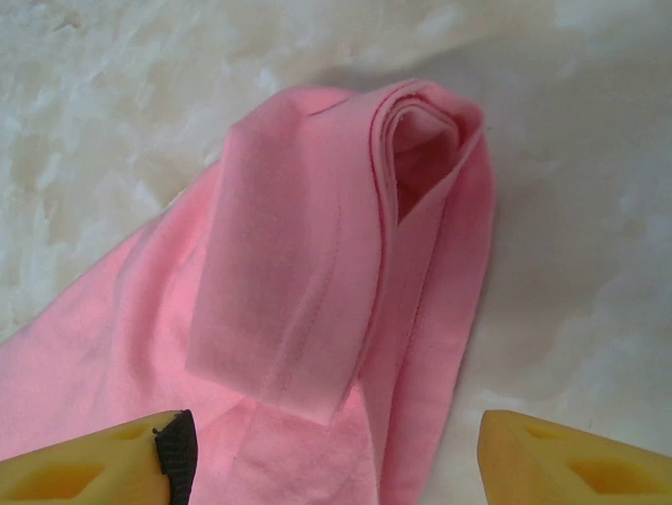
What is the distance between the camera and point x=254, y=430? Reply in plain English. The camera sees point x=254, y=430 at a depth of 6 inches.
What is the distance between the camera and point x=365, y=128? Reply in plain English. The camera sees point x=365, y=128 at a depth of 5 inches.
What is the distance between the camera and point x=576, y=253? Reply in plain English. The camera sees point x=576, y=253 at a depth of 5 inches.
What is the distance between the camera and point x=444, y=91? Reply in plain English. The camera sees point x=444, y=91 at a depth of 6 inches.
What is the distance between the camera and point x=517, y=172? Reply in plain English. The camera sees point x=517, y=172 at a depth of 6 inches.
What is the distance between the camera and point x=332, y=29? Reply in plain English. The camera sees point x=332, y=29 at a depth of 8 inches.
